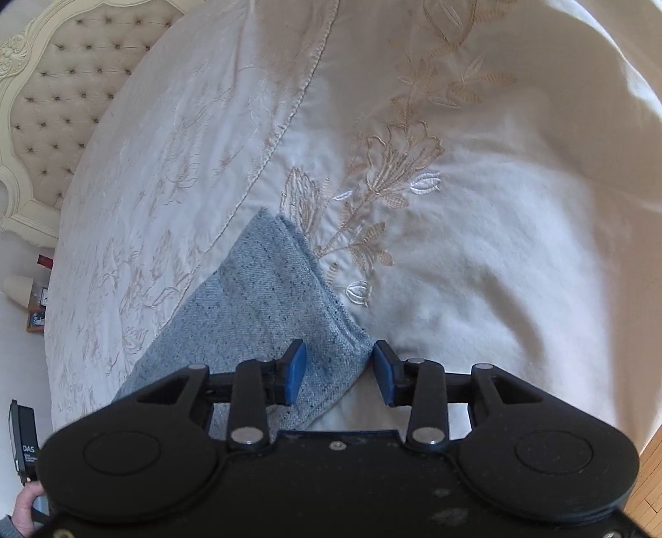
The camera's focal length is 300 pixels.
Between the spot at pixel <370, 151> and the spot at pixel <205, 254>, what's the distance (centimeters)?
18.4 centimetres.
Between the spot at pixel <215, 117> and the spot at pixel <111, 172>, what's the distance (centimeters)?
64.3 centimetres.
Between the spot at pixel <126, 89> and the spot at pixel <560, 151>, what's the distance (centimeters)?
164.9 centimetres.
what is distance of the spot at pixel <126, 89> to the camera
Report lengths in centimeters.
100.8 centimetres.
